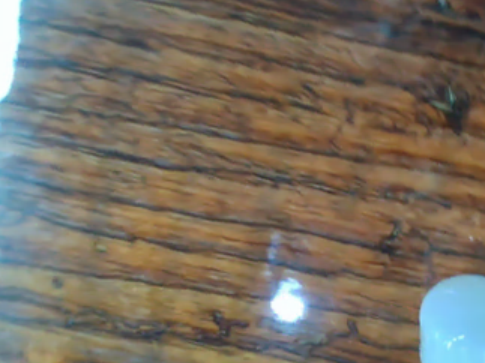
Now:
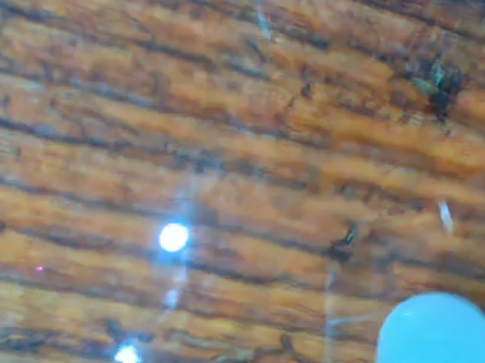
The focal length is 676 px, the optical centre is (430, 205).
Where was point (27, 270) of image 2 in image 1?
[152, 272]
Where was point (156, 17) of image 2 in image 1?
[239, 73]
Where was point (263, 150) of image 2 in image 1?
[321, 166]
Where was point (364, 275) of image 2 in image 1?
[409, 265]
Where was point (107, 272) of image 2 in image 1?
[211, 271]
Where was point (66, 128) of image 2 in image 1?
[178, 159]
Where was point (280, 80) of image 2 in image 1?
[329, 111]
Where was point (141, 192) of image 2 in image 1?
[234, 205]
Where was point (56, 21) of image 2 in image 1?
[169, 82]
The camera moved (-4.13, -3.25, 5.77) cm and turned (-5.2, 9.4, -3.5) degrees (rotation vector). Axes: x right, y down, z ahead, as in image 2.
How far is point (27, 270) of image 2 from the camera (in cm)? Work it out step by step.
In image 1: (152, 272)
Lens distortion: small
With the camera's turn undone = (152, 272) rotated by (5.2, -9.4, 3.5) degrees = (11, 191)
Disparity in y = 191 - 270 = -79 px
Pixels from centre = 191 - 205 = -14 px
Depth = (focal length · move down - pixels from centre · move ahead) / disparity = (676 · (-3.25) - (-14) · 5.77) / (-79) = (-2197 - (-80.78)) / (-79) = -2116.22 / (-79) = 26.8 cm
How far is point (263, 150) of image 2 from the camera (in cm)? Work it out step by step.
In image 1: (321, 166)
Lens distortion: small
With the camera's turn undone = (321, 166) rotated by (5.2, -9.4, 3.5) degrees = (206, 90)
Disparity in y = 90 - 150 = -60 px
Pixels from centre = 90 - 205 = -115 px
Depth = (focal length · move down - pixels from centre · move ahead) / disparity = (676 · (-3.25) - (-115) · 5.77) / (-60) = (-2197 - (-663.55)) / (-60) = -1533.45 / (-60) = 25.6 cm
